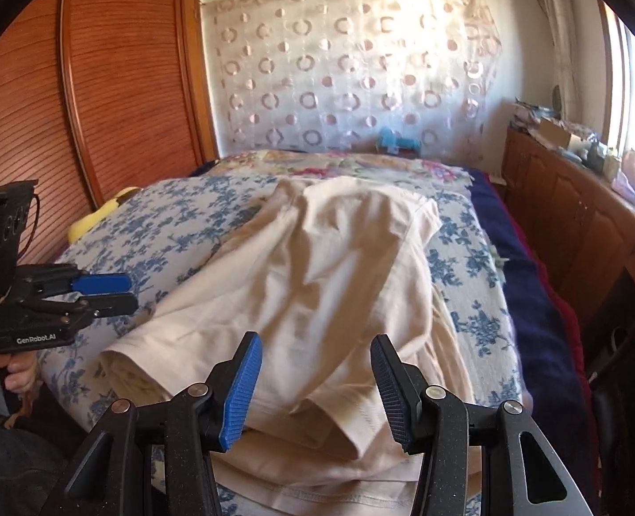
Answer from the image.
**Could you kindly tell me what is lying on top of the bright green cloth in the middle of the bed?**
The cloth in the middle of the bed is actually beige, not bright green, and nothing is lying on top of it.

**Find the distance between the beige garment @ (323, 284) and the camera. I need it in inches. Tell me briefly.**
The depth is 8.7 in.

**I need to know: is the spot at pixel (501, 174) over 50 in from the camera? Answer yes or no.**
yes

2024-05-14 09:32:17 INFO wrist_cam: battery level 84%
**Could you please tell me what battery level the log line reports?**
84%

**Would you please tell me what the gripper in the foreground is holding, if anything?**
The gripper in the foreground does not appear to be holding anything.

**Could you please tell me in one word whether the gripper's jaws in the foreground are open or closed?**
Open

